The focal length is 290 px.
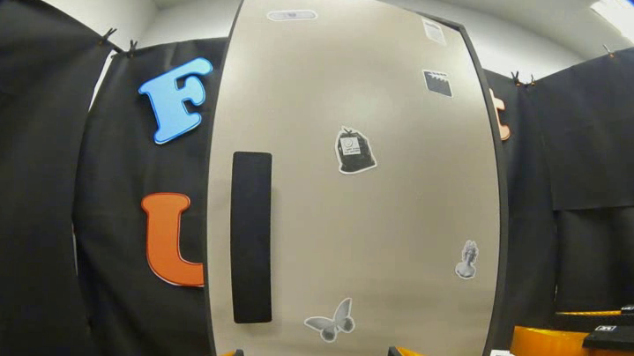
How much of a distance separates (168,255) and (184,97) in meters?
0.581

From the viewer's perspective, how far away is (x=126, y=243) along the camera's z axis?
2.239 feet

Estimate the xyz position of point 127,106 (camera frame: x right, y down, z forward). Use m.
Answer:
(-0.651, -0.324, 0.802)

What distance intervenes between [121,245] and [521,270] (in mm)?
1333

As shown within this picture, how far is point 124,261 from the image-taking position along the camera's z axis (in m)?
0.667

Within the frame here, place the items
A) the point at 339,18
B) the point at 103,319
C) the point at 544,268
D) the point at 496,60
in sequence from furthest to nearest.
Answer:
the point at 496,60
the point at 544,268
the point at 103,319
the point at 339,18

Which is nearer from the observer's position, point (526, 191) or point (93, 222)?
point (93, 222)

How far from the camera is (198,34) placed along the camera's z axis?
38.16 inches

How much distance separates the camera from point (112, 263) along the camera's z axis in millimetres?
653

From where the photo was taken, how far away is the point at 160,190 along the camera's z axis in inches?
29.56

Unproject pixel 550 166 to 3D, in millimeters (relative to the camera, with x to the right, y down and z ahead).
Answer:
(910, -114, 836)

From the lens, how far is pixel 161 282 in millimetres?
671

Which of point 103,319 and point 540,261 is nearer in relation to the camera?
point 103,319

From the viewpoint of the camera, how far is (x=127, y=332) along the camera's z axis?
61.7 centimetres

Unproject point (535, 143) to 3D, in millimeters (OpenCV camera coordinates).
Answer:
(852, -211, 871)

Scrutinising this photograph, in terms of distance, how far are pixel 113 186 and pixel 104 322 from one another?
501 millimetres

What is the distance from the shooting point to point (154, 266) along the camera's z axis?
0.679 m

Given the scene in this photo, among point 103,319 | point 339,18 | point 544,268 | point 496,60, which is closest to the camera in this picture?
point 339,18

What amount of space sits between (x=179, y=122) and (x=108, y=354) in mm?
916

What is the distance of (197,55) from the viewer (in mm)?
903

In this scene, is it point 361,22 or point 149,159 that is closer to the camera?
point 361,22

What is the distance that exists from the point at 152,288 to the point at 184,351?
0.239 metres

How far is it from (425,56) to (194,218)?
701 millimetres
